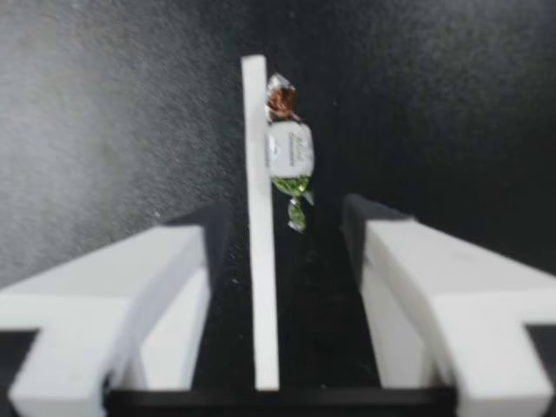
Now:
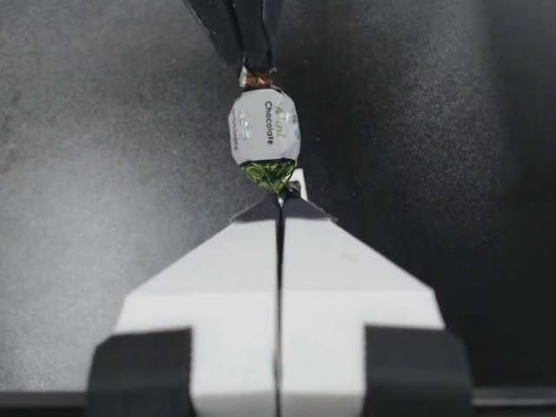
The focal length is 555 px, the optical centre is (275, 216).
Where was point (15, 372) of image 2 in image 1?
out of view
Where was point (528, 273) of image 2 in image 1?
[551, 243]
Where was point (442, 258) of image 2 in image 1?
[444, 212]
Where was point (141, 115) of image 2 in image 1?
out of view
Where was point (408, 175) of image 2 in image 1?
[416, 89]
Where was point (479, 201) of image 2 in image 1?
[505, 138]
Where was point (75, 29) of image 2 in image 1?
out of view
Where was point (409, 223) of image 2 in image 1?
[407, 159]
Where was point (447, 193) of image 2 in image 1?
[465, 122]
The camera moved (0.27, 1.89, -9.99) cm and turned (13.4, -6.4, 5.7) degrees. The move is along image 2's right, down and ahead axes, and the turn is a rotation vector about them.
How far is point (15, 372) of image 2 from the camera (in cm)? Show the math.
In image 1: out of view, so can't triangulate
Estimated depth ≈ 34.3 cm
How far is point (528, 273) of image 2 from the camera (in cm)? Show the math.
In image 1: (551, 243)
Lens distortion: small
Without the rotation = (551, 243) rotated by (-13.4, 6.4, -5.7) degrees = (653, 349)
Disparity in x = 653 − 528 = 125 px
Pixels from centre = 653 − 275 = 378 px
Depth = (focal length × move right − pixels from centre × move ahead) ÷ disparity = (555 × 0.27 − 378 × (-9.99)) ÷ 125 = (149.85 − (-3776.22)) ÷ 125 = 3926.07 ÷ 125 = 31.4 cm
